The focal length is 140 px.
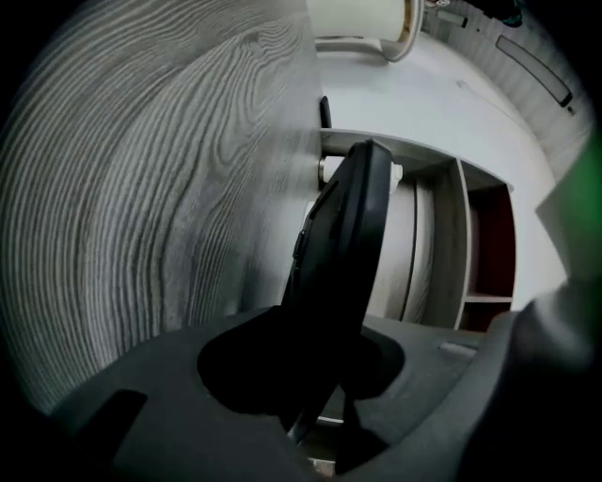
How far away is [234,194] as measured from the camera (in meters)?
0.090

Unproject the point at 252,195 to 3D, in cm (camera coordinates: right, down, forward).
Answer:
(-4.0, -3.6, 11.0)

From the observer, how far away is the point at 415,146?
0.758 ft

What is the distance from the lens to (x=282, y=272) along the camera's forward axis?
0.704 feet

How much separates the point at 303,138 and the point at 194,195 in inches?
7.74

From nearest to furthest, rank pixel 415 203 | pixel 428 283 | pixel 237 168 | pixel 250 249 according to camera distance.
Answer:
pixel 237 168 < pixel 250 249 < pixel 428 283 < pixel 415 203

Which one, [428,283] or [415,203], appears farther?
[415,203]

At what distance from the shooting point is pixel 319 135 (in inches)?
10.87

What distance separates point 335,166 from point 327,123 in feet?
0.338

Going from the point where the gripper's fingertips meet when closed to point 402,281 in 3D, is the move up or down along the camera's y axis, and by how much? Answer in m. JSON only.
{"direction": "down", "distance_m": 0.055}

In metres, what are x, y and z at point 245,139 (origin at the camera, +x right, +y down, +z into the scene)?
(-0.039, -0.071, 0.085)

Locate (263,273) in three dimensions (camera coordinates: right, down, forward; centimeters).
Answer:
(-4.2, 3.9, 15.5)

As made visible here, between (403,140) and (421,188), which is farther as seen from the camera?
(421,188)

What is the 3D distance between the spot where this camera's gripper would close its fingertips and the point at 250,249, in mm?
70

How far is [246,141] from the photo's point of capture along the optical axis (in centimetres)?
8.7

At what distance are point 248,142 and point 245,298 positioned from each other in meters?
0.134

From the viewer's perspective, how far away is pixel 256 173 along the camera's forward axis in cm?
10.7

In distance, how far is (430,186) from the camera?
1.013 feet

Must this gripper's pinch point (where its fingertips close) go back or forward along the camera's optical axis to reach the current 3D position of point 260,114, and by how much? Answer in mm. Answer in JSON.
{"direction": "back", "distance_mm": 20}

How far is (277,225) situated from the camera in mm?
170

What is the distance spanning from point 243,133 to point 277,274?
0.557 feet

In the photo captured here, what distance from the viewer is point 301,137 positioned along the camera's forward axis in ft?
0.606

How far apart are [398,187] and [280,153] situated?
365 millimetres

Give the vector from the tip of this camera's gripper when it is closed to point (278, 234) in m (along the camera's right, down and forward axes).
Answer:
(-0.036, -0.059, 0.067)

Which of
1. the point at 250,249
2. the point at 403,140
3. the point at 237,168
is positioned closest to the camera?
the point at 237,168

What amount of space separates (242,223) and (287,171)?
0.314 ft

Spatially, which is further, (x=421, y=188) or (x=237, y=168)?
(x=421, y=188)
